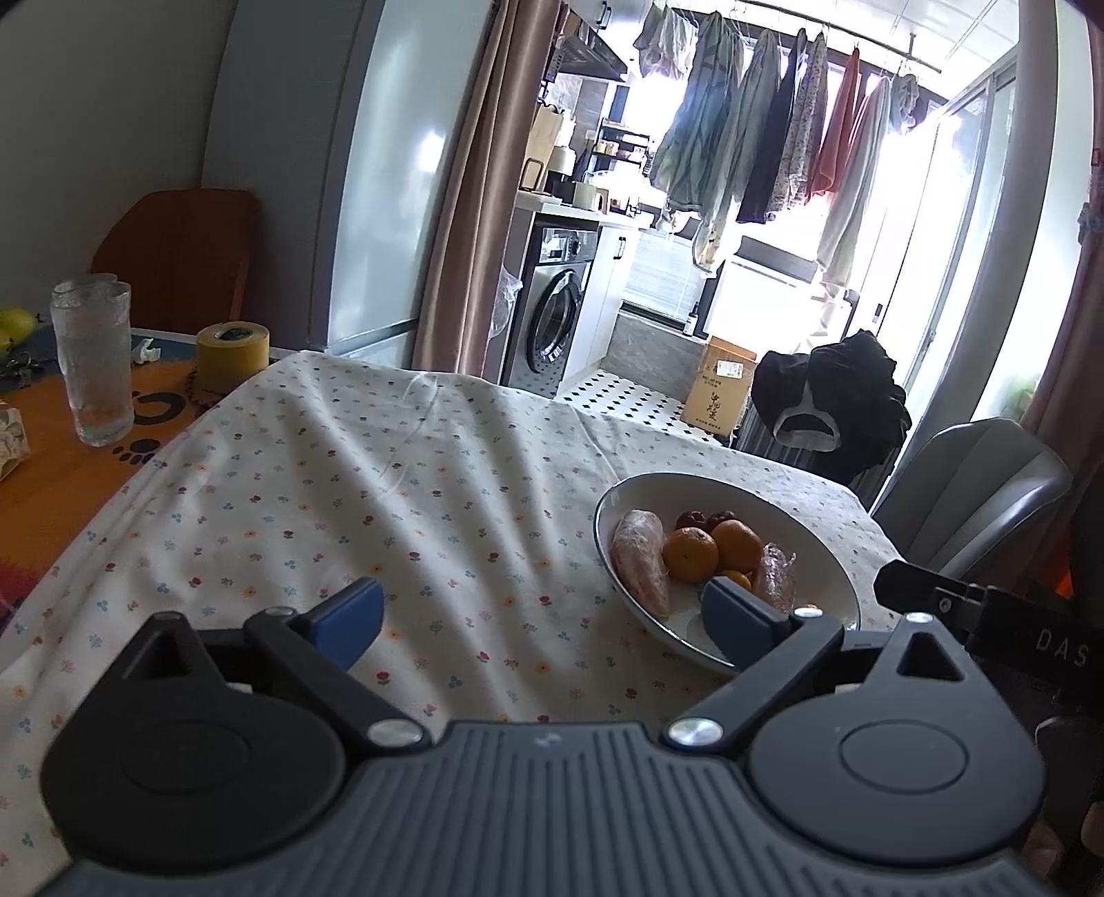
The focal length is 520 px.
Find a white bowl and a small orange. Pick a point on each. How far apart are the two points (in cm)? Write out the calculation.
White bowl: at (822, 584), depth ≈ 34.2 cm
Small orange: at (691, 553), depth ≈ 33.0 cm
Difference across the image ≈ 11.7 cm
Depth difference = 34.2 − 33.0 = 1.2 cm
Total distance = √(difference across the image² + depth difference²) = √(11.7² + 1.2²) = 11.8 cm
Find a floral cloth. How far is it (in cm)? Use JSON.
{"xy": [454, 490], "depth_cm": 38.5}
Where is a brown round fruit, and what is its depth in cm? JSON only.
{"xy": [742, 549], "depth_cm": 34.2}
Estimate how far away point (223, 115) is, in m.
0.818
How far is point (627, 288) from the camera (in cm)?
278.3
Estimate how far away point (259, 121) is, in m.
0.796
